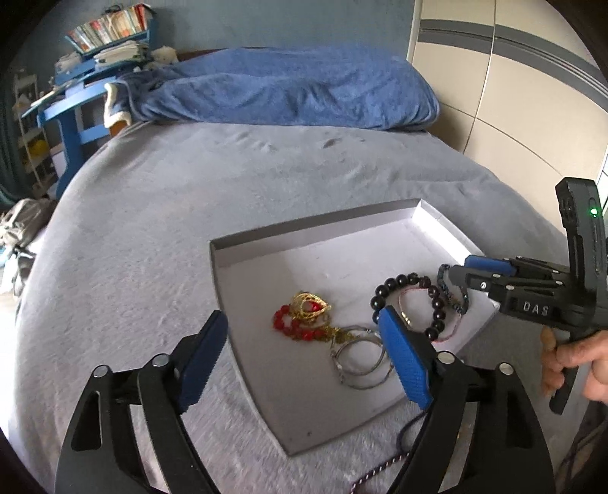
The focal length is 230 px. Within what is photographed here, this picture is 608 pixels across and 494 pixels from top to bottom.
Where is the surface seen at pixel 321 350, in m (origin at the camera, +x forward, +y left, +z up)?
(0.178, -0.014, -0.080)

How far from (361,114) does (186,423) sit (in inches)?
39.21

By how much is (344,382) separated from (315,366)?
0.03m

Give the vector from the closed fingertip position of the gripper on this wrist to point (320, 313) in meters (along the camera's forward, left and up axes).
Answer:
(0.066, -0.014, -0.019)

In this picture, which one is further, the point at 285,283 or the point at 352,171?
the point at 352,171

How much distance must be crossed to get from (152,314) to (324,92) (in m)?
0.93

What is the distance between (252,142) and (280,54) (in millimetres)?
685

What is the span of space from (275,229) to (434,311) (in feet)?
0.60

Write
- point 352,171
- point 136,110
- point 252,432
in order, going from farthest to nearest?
point 136,110
point 352,171
point 252,432

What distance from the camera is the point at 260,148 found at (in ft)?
1.60

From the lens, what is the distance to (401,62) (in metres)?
0.79

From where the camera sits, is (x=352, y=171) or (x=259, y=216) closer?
(x=259, y=216)

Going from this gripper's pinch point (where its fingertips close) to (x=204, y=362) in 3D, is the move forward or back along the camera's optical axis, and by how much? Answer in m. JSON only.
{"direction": "back", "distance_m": 0.051}

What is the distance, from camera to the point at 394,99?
754 millimetres

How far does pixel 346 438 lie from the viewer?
0.13m

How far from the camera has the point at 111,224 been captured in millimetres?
258

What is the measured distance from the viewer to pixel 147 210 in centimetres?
29.3

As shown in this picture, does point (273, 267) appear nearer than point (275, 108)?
Yes

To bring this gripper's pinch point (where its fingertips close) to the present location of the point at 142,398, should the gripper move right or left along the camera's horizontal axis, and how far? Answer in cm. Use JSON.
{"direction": "left", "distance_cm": 4.9}

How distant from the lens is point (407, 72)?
0.75 metres

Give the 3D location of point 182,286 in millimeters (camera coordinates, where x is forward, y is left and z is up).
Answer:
(209, 122, -35)

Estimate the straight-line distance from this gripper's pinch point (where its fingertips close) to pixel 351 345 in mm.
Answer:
79

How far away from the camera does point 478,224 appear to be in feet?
1.17

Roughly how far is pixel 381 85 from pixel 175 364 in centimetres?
106.4

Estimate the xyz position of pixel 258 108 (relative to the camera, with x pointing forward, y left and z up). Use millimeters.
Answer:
(718, 166, 511)

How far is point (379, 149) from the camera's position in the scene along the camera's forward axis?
23.18 inches

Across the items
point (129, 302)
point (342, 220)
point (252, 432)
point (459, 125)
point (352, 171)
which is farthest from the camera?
point (459, 125)
